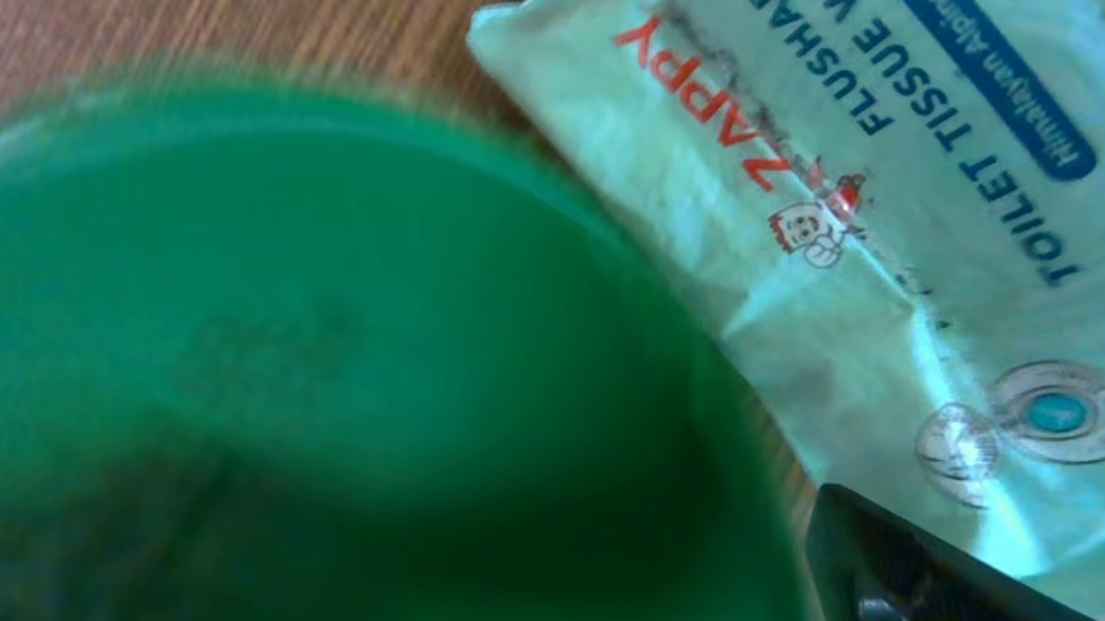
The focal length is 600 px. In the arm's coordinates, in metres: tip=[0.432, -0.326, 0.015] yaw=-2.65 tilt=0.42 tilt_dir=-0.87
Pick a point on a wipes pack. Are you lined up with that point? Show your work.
Wipes pack: pixel (761, 119)
Spot straight below the gripper: (530, 462)
Error right in the image: about 0.038 m
Error up in the image: about 0.063 m
Image right, in the arm's axes = (cos(yaw), sin(yaw)) = (cos(-2.65), sin(-2.65)) = (-0.882, -0.472)
Image up, in the arm's axes = (-sin(yaw), cos(yaw)) = (0.472, -0.882)
Move = error right * image right + error up * image up = 0.038 * (-0.882, -0.472) + 0.063 * (0.472, -0.882) = (-0.004, -0.074) m
Goal = tip + move = (0.432, -0.326) + (-0.004, -0.074) = (0.428, -0.400) m
Distance to move = sqrt((-0.004)^2 + (-0.074)^2) = 0.074 m
Lined up (within 0.02 m)? 0.074 >= 0.02, so no
